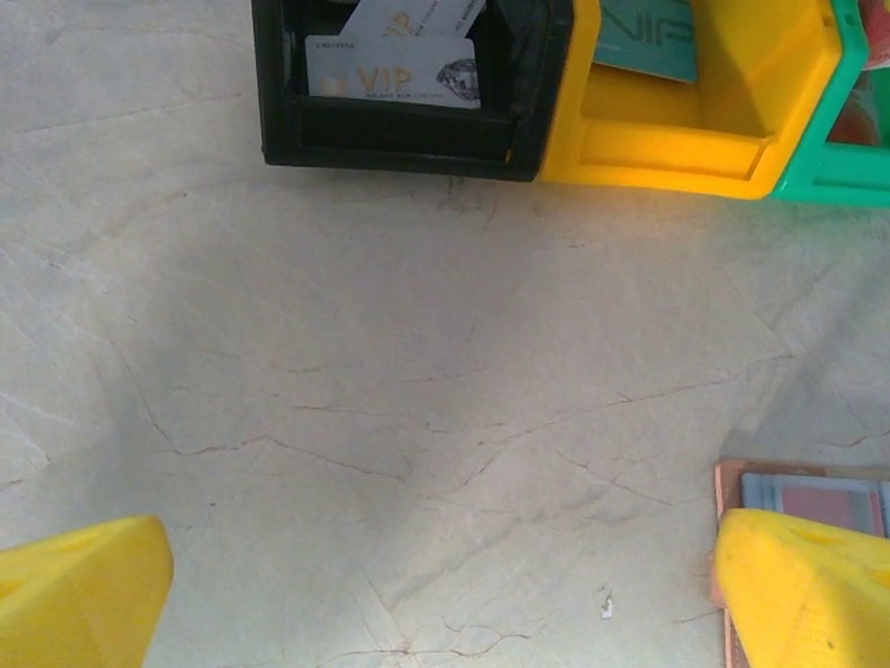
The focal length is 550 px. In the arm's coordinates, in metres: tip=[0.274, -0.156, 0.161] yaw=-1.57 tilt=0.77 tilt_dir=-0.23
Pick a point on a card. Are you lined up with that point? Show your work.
Card: at (447, 24)
Spot straight below the gripper: (366, 516)
Offset right in the image: about 0.031 m
Offset up in the image: about 0.241 m
Image right, in the arm's axes = (cos(yaw), sin(yaw)) = (cos(-1.57), sin(-1.57)) = (0.001, -1.000)
Image up, in the arm's axes = (-sin(yaw), cos(yaw)) = (1.000, 0.001)
Move = offset right * image right + offset up * image up = 0.031 * (0.001, -1.000) + 0.241 * (1.000, 0.001) = (0.241, -0.031) m
Goal = tip + move = (0.274, -0.156) + (0.241, -0.031) = (0.515, -0.187) m
Distance to move = sqrt(0.241^2 + (-0.031)^2) = 0.243 m
Lined up (within 0.02 m)? 0.243 >= 0.02, so no
